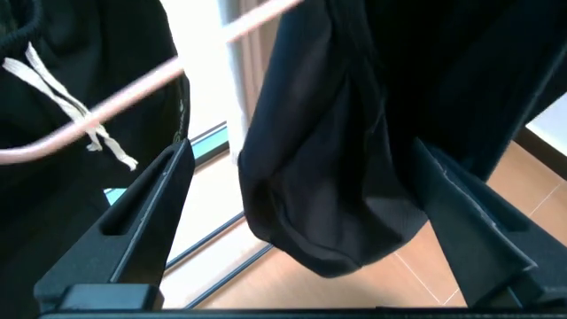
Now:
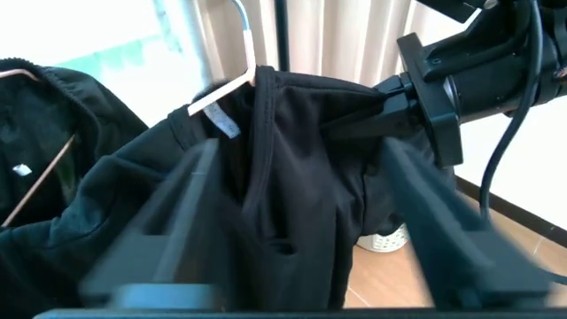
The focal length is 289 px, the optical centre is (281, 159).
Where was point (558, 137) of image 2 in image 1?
out of view
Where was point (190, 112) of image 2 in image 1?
out of view
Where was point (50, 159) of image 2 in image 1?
out of view
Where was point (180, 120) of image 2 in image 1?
moved
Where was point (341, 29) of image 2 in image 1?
out of view
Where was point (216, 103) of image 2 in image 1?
out of view
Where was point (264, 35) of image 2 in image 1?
out of view
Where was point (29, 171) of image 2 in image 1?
out of view
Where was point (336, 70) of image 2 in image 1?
out of view
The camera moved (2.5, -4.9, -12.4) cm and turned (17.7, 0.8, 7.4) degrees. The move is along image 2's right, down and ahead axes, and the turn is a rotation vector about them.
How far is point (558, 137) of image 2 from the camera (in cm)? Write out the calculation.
Match in image 1: out of view, so can't triangulate
Estimated depth ≈ 105.1 cm
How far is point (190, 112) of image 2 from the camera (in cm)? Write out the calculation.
Match in image 1: out of view, so can't triangulate
Estimated depth ≈ 13.5 cm
